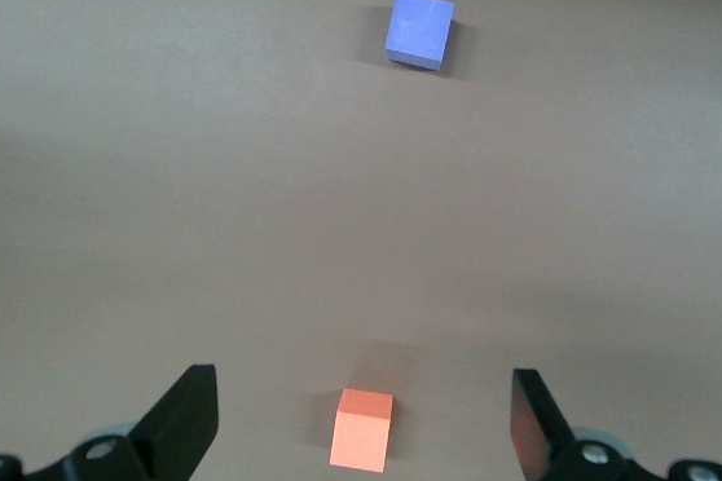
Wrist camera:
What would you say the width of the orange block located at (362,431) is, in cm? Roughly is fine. 6 centimetres
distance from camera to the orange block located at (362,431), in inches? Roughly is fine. 22 inches
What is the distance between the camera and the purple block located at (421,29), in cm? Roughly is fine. 51 centimetres
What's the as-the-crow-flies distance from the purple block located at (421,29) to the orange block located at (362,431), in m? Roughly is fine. 0.44 metres
